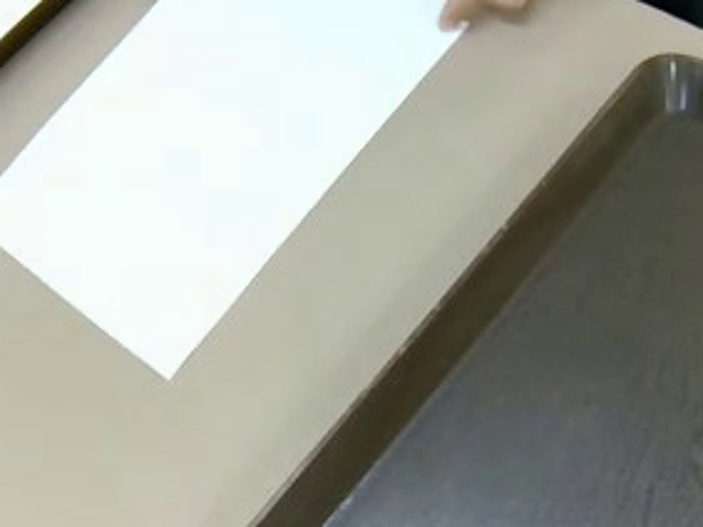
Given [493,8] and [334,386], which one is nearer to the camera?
[334,386]

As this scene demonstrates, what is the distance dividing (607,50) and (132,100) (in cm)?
34.7

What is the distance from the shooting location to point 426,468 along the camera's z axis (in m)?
0.44

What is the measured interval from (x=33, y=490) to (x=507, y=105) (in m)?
0.38

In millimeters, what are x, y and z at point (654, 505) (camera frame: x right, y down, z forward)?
(139, 111, 389)

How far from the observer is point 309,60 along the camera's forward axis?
61.4cm

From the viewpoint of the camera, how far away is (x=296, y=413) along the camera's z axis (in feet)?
1.60

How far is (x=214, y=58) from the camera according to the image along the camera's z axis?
2.126 feet

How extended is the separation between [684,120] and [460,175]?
0.13 metres

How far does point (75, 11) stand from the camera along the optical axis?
0.74m

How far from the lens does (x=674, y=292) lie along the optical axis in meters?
0.44

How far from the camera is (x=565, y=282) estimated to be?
0.46 meters

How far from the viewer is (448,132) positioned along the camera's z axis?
537 millimetres

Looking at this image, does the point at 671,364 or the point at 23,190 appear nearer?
the point at 671,364

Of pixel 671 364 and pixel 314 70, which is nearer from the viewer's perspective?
pixel 671 364

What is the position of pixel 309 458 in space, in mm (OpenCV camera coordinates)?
(-22, 97, 446)

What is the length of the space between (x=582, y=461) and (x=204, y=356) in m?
0.23

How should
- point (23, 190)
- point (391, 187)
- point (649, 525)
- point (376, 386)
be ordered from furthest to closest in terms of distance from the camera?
1. point (23, 190)
2. point (391, 187)
3. point (376, 386)
4. point (649, 525)

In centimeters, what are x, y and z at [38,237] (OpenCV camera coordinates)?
(-22.7, -2.0, 63.2)

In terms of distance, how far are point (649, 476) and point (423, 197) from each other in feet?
0.69

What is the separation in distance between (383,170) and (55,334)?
24.4 centimetres

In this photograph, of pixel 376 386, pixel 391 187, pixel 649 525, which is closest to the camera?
pixel 649 525

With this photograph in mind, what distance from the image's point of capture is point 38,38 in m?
0.73
